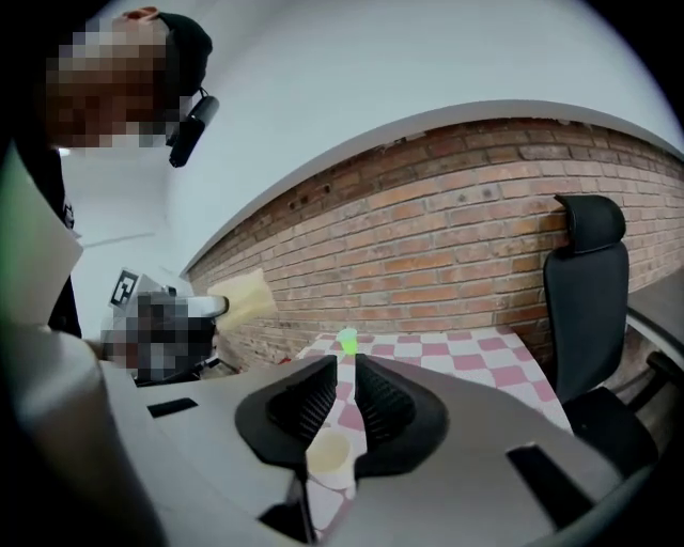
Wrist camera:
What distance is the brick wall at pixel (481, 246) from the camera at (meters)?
Roughly 0.421 m
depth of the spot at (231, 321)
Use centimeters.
Roughly 18.1 cm
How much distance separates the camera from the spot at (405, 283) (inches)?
Roughly 22.1 in
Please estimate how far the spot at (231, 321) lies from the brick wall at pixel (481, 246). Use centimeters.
Roughly 65.6 cm
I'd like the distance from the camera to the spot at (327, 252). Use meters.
Roughly 0.684 m
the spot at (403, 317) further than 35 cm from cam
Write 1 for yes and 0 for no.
1
